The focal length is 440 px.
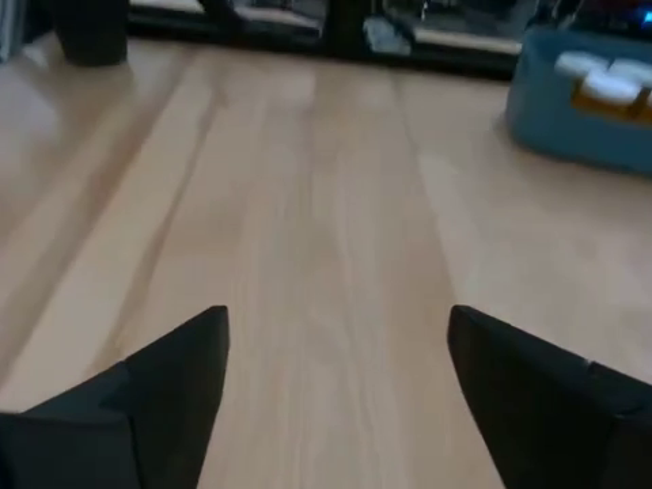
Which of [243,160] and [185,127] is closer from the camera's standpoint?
[243,160]

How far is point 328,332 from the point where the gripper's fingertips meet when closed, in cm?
13.7

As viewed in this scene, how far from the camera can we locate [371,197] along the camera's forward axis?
34.5 centimetres

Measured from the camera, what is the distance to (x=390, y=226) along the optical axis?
0.32 metres

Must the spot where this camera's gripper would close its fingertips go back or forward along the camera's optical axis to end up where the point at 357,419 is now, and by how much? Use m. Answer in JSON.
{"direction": "forward", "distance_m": 0.099}

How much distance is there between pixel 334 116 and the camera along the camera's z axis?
440mm

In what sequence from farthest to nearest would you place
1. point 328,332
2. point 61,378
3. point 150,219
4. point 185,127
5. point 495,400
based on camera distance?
1. point 185,127
2. point 150,219
3. point 328,332
4. point 61,378
5. point 495,400

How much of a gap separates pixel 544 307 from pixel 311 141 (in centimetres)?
22.8

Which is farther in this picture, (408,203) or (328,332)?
(408,203)

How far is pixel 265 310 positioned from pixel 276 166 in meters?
0.15

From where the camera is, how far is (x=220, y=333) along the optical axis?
0.10m

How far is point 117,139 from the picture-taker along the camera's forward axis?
35.3 centimetres

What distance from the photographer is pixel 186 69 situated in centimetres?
47.6

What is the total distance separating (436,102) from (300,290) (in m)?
0.33

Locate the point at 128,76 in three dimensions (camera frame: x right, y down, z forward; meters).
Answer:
(-0.205, -0.174, 0.441)

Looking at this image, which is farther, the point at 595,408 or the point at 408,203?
the point at 408,203

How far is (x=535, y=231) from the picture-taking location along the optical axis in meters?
0.34

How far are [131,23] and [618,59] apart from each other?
55.3cm

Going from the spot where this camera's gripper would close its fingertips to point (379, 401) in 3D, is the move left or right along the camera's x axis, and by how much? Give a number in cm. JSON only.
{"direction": "right", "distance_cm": 2.3}

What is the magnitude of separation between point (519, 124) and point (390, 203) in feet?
0.61

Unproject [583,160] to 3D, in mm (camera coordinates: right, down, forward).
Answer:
(244, -80, 434)

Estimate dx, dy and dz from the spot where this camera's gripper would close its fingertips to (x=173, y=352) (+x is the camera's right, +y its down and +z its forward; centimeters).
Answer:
(-3.0, 0.0, -3.3)

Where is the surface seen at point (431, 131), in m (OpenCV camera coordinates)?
(0.103, -0.112, 0.444)

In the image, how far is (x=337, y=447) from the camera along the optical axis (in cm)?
19.7

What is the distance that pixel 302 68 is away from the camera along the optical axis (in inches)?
20.51

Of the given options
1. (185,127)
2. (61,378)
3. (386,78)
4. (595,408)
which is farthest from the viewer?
(386,78)

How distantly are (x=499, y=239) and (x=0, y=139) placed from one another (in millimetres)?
392
